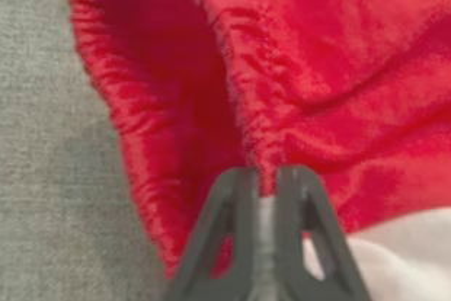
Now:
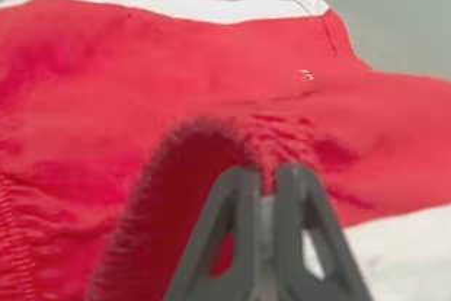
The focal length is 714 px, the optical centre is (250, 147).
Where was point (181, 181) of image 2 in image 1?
moved
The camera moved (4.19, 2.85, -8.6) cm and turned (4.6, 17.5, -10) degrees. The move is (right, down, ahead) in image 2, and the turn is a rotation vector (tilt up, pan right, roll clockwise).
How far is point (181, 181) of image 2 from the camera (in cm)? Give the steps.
In image 1: it moved, so can't triangulate
Depth ≈ 12.7 cm
